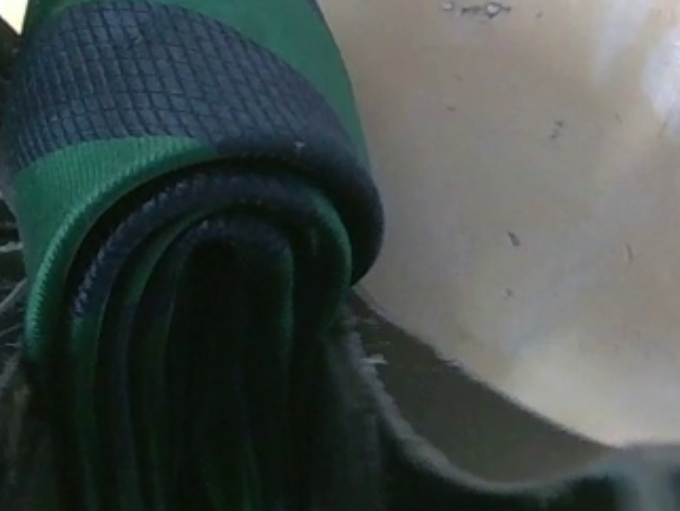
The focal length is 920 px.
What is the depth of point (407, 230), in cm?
14.7
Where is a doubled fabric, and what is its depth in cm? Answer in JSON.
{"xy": [181, 141], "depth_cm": 9.3}
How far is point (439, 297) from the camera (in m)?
0.144
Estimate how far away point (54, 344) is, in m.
0.096
